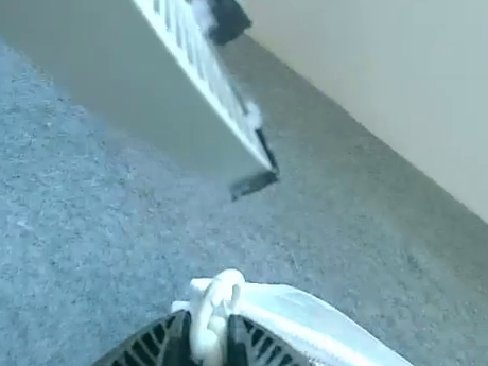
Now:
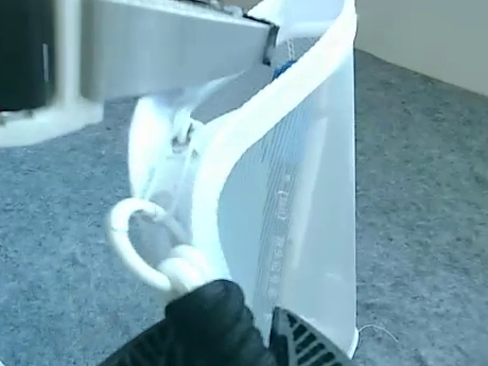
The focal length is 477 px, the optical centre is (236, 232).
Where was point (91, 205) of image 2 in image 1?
[20, 178]
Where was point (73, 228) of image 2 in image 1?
out of view
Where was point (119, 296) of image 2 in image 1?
[25, 291]
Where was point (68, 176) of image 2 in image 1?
[1, 139]
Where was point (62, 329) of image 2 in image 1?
out of view
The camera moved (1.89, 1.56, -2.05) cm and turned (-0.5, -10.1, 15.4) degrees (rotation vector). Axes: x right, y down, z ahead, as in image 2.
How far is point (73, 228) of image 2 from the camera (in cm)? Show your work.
Same point in image 1: out of view, so can't triangulate
Depth: about 37.7 cm
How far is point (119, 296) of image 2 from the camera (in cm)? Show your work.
Same point in image 1: (25, 291)
Lens distortion: small
Without the rotation = (25, 291) rotated by (0.5, 10.1, -15.4) degrees = (139, 324)
Shift in y = 324 - 296 = 28 px
Pixels from centre = 324 - 232 = 92 px
Depth = (focal length * move down - pixels from centre * move ahead) / shift = (477 * 1.56 - 92 * (-2.05)) / 28 = (744.12 - (-188.6)) / 28 = 932.72 / 28 = 33.3 cm
